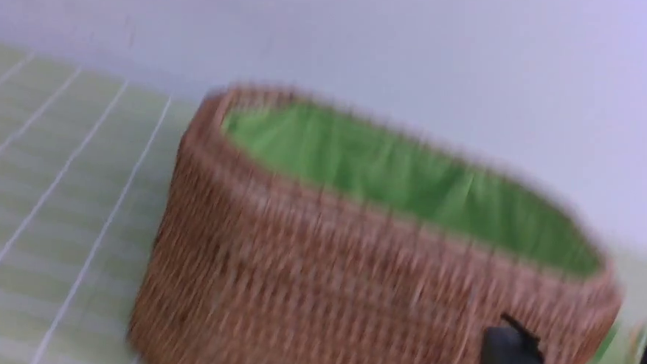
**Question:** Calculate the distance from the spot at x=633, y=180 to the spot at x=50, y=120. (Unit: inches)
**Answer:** I'd say 25.5 in.

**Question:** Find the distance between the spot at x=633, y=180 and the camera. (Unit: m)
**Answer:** Looks like 0.801 m.

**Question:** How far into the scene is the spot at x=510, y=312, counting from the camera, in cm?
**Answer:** It's 34.5 cm away.

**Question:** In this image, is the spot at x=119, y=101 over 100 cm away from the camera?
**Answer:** Nope.

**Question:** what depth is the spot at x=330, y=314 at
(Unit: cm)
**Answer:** 34.6 cm.

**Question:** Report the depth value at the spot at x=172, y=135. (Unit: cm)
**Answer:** About 65.8 cm.

